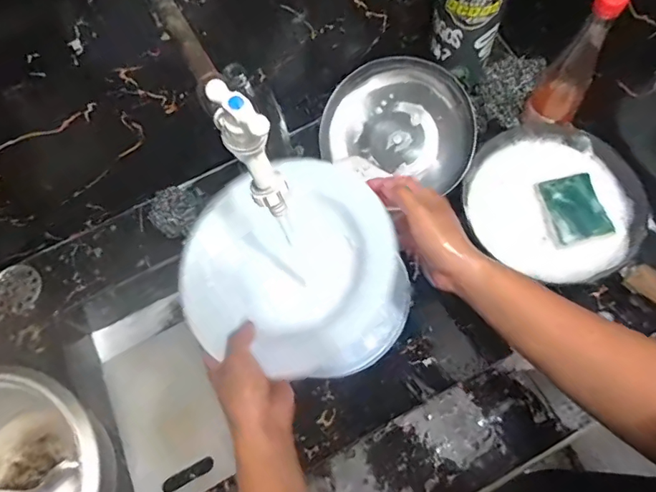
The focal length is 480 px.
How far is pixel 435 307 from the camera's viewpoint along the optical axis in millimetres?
696

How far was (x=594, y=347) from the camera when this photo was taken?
401 mm

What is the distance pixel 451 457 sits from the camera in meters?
0.574

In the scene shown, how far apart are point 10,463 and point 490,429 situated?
0.609m

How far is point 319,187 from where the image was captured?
55.9 cm

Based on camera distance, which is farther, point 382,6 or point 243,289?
point 382,6

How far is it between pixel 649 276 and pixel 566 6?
384 mm

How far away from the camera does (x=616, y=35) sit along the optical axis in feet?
1.834

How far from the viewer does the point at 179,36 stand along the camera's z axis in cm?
43.9

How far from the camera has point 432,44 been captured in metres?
0.668

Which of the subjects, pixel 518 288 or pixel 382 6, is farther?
pixel 382 6

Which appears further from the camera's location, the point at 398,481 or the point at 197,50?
the point at 398,481

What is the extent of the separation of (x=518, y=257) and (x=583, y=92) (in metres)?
0.244

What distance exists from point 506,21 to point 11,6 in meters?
0.665

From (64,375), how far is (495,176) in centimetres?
66.2

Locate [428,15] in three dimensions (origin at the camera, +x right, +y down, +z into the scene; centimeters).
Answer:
(13.5, -30.8, 63.7)

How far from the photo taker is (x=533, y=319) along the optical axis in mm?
432

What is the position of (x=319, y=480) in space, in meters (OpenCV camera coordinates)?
(-0.010, 0.280, 0.571)

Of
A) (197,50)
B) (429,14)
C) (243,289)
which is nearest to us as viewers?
(197,50)

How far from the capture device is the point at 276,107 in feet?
1.990

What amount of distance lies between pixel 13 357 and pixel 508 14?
882 millimetres

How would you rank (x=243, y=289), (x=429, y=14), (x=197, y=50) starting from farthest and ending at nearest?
(x=429, y=14) → (x=243, y=289) → (x=197, y=50)

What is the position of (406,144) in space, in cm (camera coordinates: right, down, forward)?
(11.7, -15.1, 70.7)
